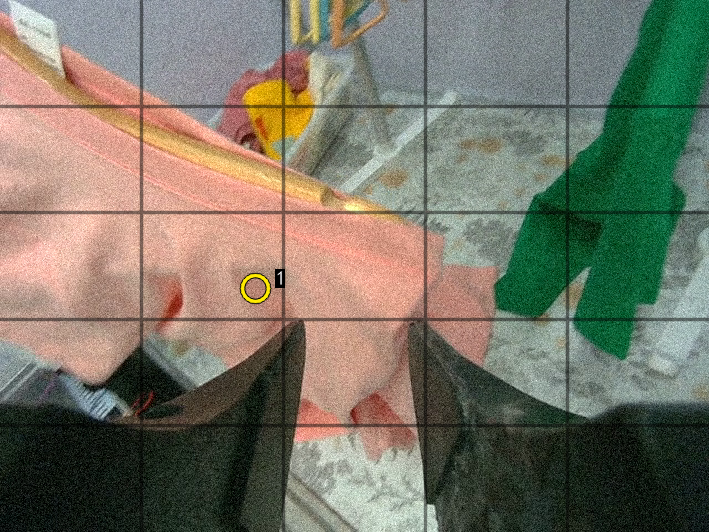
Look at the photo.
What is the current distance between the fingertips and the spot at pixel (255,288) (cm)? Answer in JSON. {"answer_cm": 9.1}
